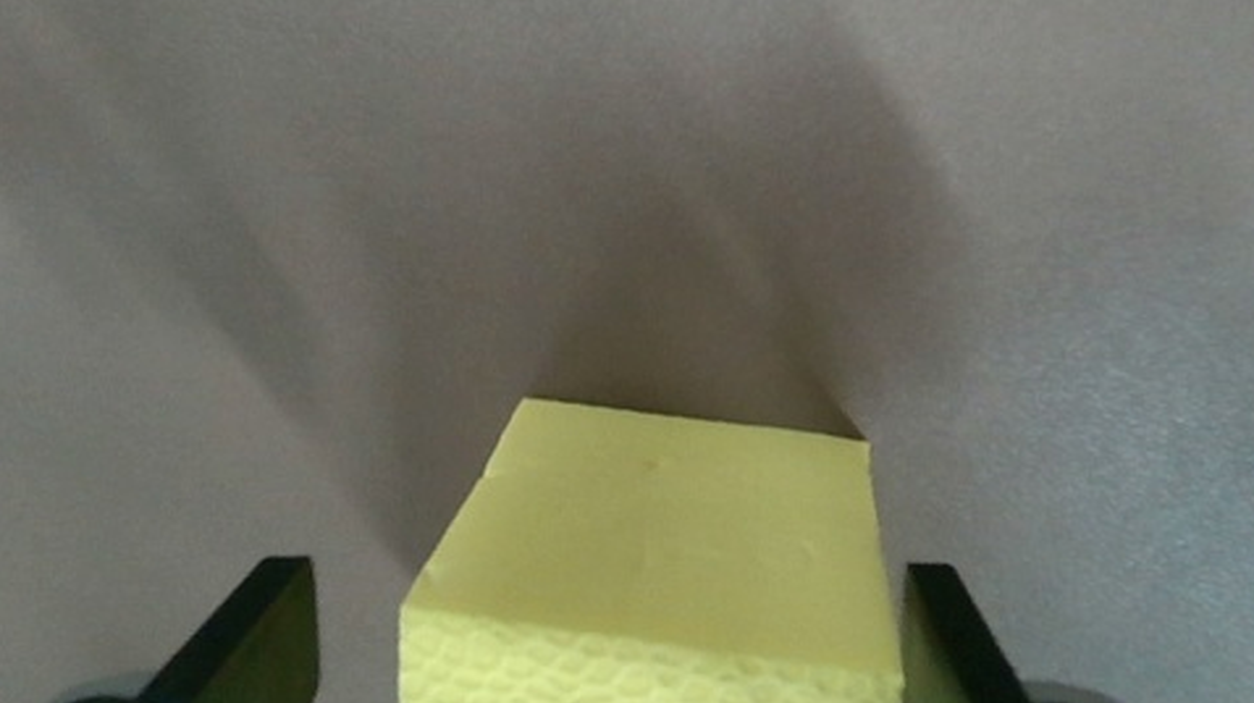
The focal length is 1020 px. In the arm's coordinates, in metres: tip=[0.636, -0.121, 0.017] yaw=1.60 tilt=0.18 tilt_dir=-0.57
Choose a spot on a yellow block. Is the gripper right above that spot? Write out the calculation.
Yellow block: at (657, 643)
Spot straight below the gripper: (608, 621)
Error right in the picture ≈ 0.014 m
Error up in the picture ≈ 0.025 m, after correcting for the viewing angle (in raw pixels, the point is below the landing spot)
Picture right, in the arm's axes = (cos(yaw), sin(yaw)) = (cos(1.60), sin(1.60)) = (-0.029, 1.000)
Picture up, in the arm's axes = (-sin(yaw), cos(yaw)) = (-1.000, -0.029)
Move = error right × picture right + error up × picture up = 0.014 × (-0.029, 1.000) + 0.025 × (-1.000, -0.029) = (-0.025, 0.013) m
New position = tip + move = (0.636, -0.121) + (-0.025, 0.013) = (0.611, -0.108) m
Length of the move = √((-0.025)² + 0.013²) = 0.028 m
Lined up (within 0.02 m)? 0.028 ≥ 0.02, so no
